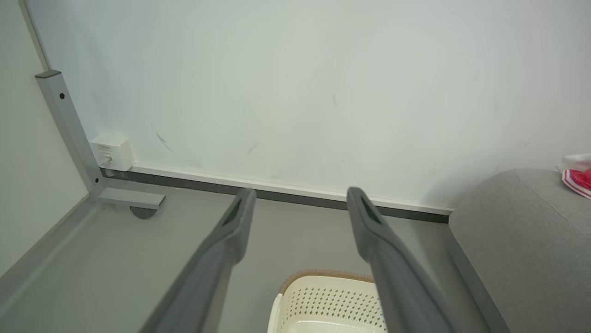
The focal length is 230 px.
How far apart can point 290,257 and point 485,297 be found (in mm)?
487

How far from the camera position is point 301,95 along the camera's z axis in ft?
1.89

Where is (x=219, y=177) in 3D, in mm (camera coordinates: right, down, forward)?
(-248, 4, 735)

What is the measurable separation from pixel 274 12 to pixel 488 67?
52.2 centimetres

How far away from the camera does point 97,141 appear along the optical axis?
2.053ft

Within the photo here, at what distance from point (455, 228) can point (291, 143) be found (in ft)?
1.75

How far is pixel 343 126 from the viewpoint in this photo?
2.048ft

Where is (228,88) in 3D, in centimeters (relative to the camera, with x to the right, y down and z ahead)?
(-17.0, -22.5, 57.1)

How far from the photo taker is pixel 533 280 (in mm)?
412

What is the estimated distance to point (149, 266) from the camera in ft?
1.76

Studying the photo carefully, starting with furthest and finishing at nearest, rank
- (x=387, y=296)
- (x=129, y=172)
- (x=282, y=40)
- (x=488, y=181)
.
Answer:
1. (x=129, y=172)
2. (x=488, y=181)
3. (x=282, y=40)
4. (x=387, y=296)

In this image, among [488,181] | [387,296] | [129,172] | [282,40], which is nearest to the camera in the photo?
[387,296]

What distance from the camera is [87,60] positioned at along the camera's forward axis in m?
0.53

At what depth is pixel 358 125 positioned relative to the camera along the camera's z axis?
62.1 cm

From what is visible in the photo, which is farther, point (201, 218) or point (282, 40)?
point (201, 218)

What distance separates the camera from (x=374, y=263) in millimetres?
76

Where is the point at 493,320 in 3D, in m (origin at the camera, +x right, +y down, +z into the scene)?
(0.456, 0.331, 0.489)

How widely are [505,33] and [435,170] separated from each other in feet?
1.25

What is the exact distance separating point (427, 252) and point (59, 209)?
3.305ft

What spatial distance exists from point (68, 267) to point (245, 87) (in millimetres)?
600

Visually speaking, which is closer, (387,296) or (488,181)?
(387,296)

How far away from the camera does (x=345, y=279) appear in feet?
1.45

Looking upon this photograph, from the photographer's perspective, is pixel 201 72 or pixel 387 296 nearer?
pixel 387 296
